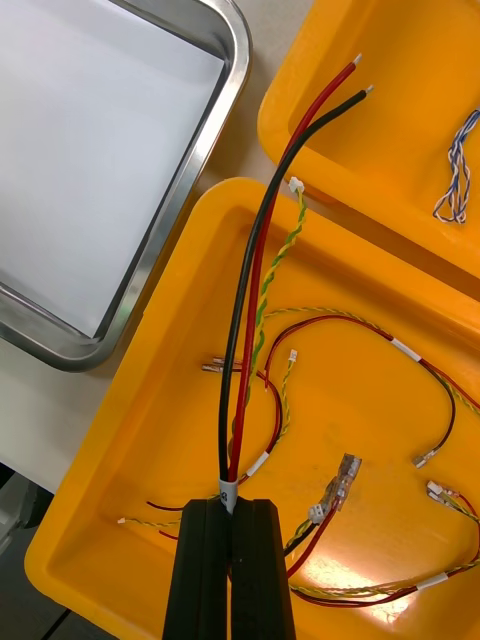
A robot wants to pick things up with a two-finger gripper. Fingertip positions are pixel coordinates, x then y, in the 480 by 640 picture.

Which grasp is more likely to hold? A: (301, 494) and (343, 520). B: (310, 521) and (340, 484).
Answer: A

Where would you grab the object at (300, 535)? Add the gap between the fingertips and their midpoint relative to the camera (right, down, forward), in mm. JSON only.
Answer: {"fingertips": [[303, 488], [346, 517]], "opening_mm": 39, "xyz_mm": [70, 138, 295]}

